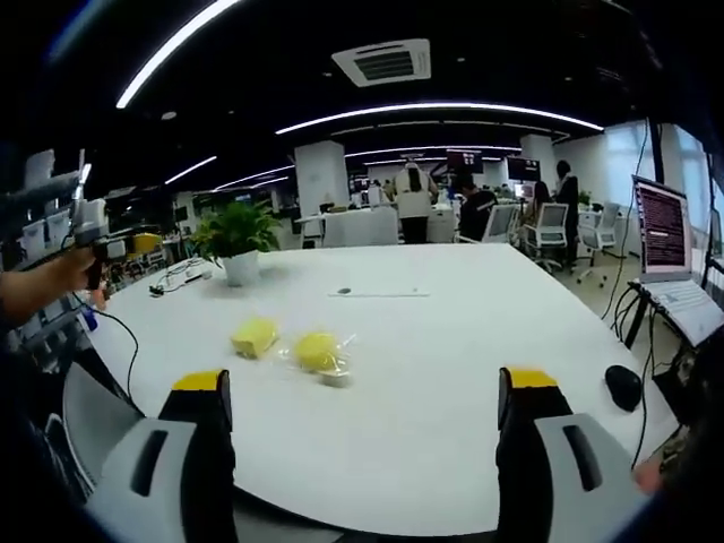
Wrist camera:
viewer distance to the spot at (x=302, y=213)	204.1 in
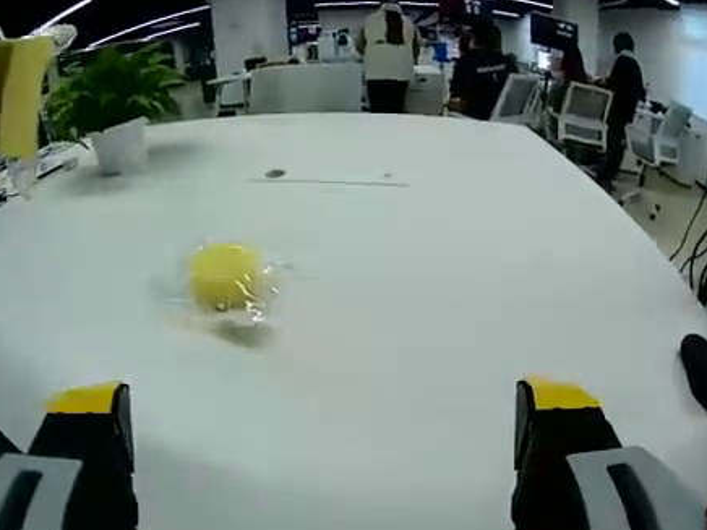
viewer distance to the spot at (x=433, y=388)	9.9 in
